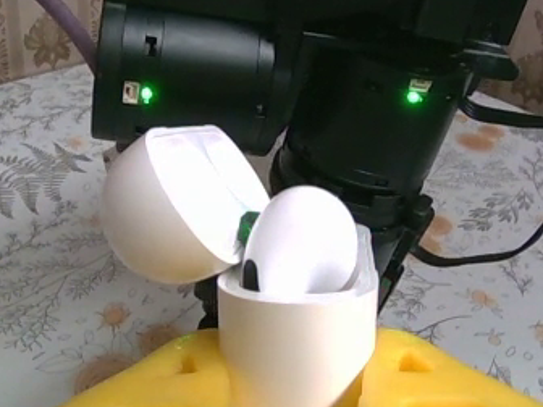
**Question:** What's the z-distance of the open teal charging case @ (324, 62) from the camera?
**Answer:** I can't see the open teal charging case here.

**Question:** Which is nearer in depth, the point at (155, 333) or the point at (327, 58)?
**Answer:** The point at (327, 58) is closer to the camera.

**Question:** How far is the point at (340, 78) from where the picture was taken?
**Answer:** I'd say 203 mm.

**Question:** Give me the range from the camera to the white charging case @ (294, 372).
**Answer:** It's roughly 78 mm from the lens.

